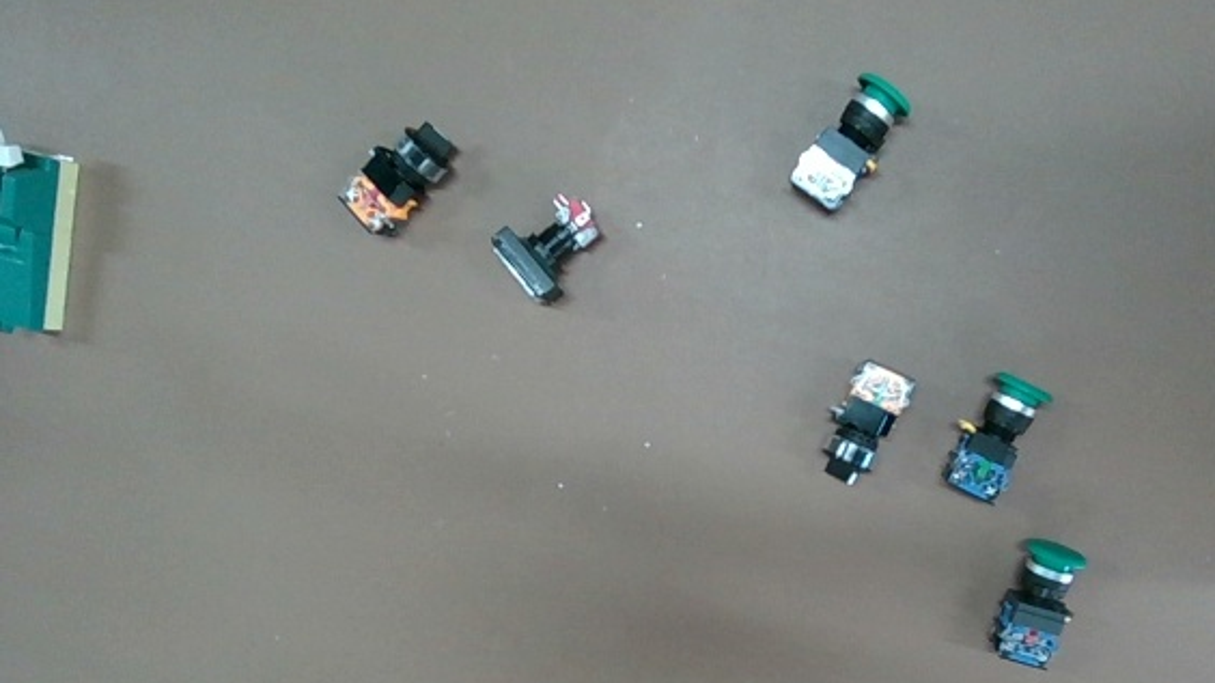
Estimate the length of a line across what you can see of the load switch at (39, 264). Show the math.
Physical size ≈ 12.4 cm
Endpoints: (39, 151), (39, 332)
Size in pixels = 332 - 151 = 181 px
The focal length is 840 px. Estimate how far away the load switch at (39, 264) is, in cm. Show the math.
Distance = focal length × physical size / size in pixels = 840 × 12.4 / 181 = 57.5 cm
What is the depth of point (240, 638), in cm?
62.8
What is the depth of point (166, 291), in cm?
59.5
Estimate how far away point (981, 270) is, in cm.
53.4
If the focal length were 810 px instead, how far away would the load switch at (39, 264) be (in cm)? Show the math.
Distance = focal length × physical size / size in pixels = 810 × 12.4 / 181 = 55.5 cm
